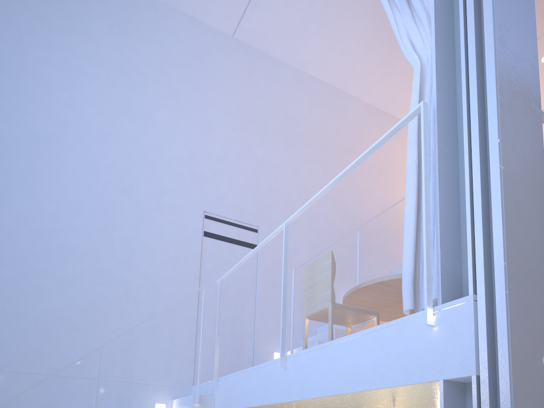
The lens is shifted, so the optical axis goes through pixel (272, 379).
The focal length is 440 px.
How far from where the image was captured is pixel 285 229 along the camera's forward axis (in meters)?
1.59

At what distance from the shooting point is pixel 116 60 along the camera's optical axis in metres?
2.49

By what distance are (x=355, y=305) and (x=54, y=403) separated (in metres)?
1.52

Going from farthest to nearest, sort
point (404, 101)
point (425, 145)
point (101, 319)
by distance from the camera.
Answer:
point (404, 101) → point (101, 319) → point (425, 145)

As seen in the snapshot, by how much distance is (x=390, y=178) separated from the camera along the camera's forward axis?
11.2 feet

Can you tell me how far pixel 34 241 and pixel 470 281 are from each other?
2108mm

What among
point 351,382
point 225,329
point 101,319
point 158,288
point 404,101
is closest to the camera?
point 351,382

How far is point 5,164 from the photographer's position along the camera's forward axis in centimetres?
216

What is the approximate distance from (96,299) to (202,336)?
0.64 m

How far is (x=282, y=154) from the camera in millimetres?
2961

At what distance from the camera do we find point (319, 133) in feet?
10.3

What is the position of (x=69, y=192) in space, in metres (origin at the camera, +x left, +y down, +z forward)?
(1.06, -0.98, 2.29)

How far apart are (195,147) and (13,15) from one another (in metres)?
1.07

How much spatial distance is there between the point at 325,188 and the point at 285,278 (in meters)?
0.33

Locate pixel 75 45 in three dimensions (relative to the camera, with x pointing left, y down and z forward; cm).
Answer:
(107, -183, 239)

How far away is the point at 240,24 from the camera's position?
9.18 ft

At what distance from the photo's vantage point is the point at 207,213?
265cm

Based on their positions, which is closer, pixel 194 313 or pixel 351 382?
pixel 351 382

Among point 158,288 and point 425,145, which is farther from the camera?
point 158,288

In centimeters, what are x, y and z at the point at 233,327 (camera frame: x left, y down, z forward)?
(23, -32, 265)

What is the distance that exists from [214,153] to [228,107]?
1.17ft

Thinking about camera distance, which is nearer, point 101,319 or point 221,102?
point 101,319

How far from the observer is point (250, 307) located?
8.92ft
